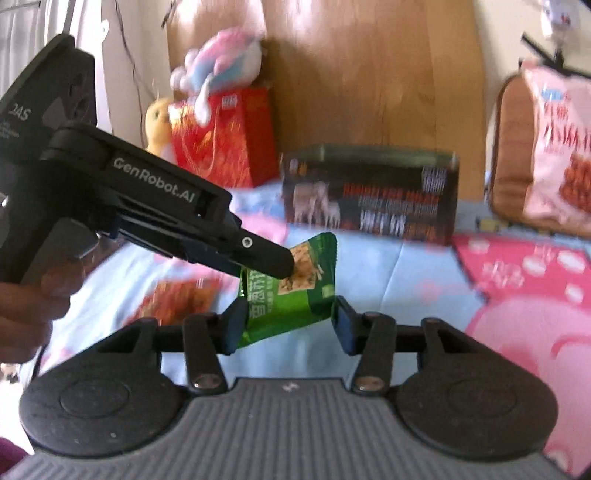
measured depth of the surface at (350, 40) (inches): 15.4
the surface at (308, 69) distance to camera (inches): 18.2
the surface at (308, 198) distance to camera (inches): 12.4
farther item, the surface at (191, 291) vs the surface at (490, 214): surface at (490, 214)
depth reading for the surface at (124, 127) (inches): 27.0
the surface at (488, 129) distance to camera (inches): 13.9
